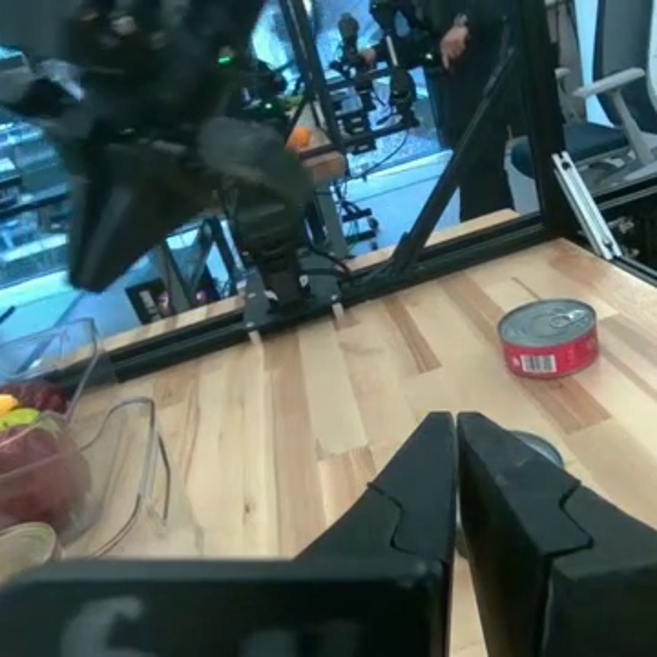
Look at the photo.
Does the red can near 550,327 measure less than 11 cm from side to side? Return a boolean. True
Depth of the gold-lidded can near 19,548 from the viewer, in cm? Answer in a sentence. The camera is 39.8 cm from the gold-lidded can near 19,548.
